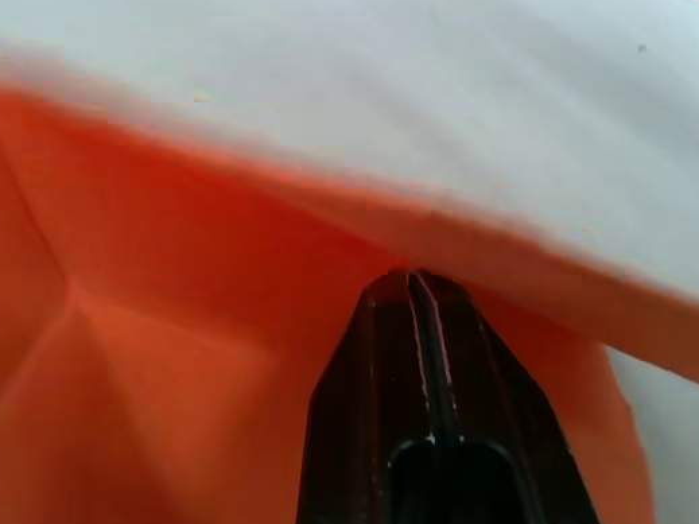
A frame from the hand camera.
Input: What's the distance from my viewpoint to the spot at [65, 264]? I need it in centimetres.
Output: ~10.0 cm
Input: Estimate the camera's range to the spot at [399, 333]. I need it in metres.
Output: ~0.070 m
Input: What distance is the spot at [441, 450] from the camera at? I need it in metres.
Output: ~0.061 m
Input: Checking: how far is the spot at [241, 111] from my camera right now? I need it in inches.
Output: ~4.3 in
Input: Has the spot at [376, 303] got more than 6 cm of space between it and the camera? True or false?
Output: true
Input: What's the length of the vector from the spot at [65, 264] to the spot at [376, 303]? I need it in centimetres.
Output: ~6.3 cm
